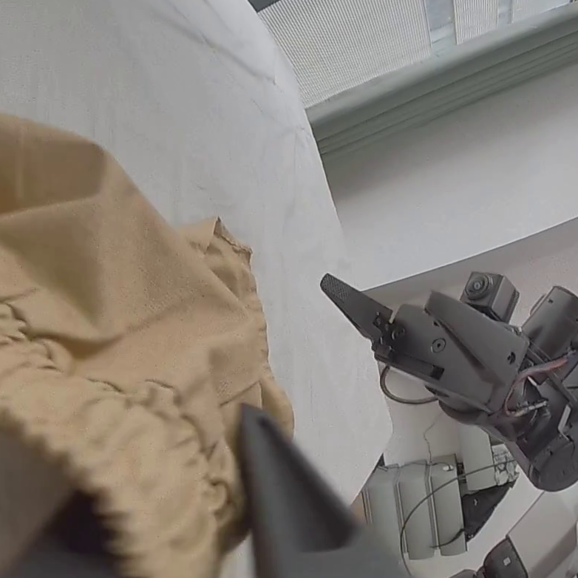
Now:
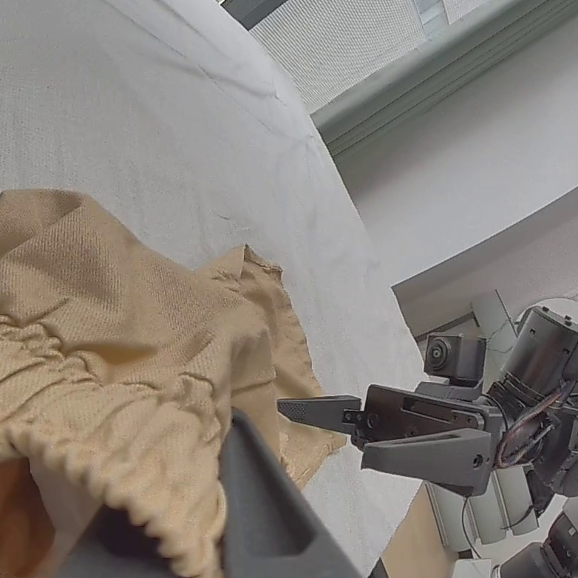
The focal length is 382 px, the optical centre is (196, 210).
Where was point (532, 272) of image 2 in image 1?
hidden
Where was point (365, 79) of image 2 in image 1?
[363, 83]
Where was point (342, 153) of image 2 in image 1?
[327, 153]
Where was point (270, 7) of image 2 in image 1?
out of view
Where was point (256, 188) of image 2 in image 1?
[238, 166]
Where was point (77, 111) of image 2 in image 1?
[63, 47]
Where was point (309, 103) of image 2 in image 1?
[304, 96]
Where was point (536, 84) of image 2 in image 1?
[530, 119]
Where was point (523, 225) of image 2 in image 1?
[494, 254]
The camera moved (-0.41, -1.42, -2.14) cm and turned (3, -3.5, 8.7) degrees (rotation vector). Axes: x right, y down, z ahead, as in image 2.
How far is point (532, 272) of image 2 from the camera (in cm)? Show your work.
In image 1: hidden, so can't triangulate
Depth ≈ 190.1 cm
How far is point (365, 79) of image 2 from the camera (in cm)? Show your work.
In image 1: (363, 83)
Lens distortion: too large to triangulate
Depth ≈ 172.9 cm
